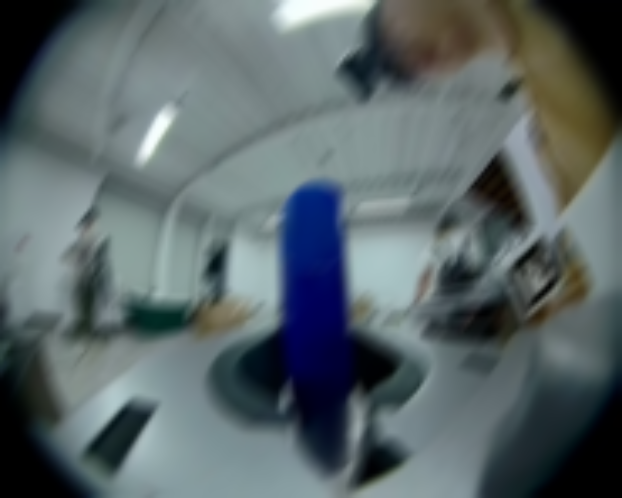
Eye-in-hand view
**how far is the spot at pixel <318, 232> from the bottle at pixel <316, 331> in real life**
~5 cm

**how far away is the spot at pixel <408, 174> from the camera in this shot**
~225 cm

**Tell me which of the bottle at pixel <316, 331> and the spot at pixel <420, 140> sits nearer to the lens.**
The bottle at pixel <316, 331>

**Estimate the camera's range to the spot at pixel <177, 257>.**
~260 cm

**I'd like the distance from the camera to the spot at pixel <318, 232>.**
~8 cm

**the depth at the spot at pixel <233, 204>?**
~333 cm

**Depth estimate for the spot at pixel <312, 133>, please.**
~162 cm

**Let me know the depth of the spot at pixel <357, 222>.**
~412 cm

